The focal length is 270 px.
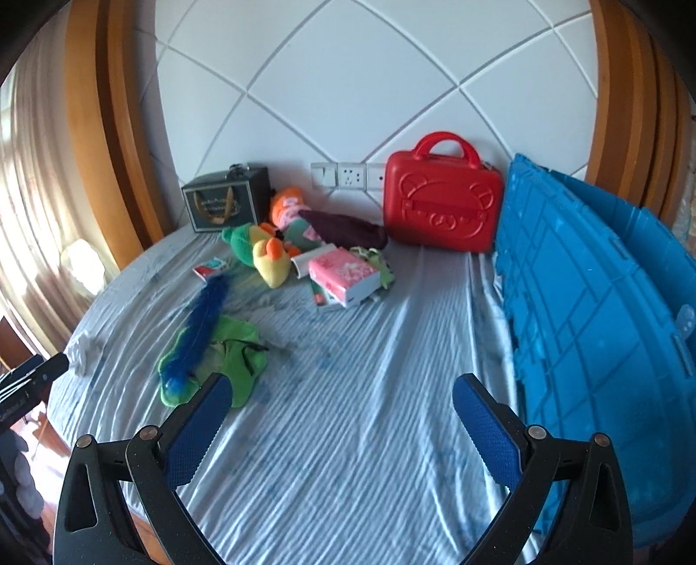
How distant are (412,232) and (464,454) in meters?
0.510

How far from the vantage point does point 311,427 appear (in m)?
0.353

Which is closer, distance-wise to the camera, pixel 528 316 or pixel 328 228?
pixel 528 316

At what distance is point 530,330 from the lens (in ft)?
0.939

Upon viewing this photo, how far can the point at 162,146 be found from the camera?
28.04 inches

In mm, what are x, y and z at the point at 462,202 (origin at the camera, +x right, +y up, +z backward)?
(276, 219, -551)

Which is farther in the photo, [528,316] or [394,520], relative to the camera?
[528,316]

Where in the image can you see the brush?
(196, 330)

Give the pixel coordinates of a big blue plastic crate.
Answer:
(587,326)

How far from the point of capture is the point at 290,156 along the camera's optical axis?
0.718 metres

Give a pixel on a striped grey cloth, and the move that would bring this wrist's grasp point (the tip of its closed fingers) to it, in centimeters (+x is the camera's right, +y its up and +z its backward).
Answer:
(370, 413), offset (3.9, -13.4, -23.6)

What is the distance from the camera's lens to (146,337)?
1.556 feet

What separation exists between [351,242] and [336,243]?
33 mm

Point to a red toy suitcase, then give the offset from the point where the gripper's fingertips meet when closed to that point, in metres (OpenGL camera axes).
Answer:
(442, 209), offset (0.232, 0.242, -0.448)

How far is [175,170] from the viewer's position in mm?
780

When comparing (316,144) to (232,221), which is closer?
(316,144)

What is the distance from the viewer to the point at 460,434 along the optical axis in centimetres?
32.4

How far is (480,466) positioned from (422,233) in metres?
0.526

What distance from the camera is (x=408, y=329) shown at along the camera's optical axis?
477 mm

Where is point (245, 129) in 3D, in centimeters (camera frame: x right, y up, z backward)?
(-30.0, 51.5, -66.9)

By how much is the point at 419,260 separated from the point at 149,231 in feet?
3.302
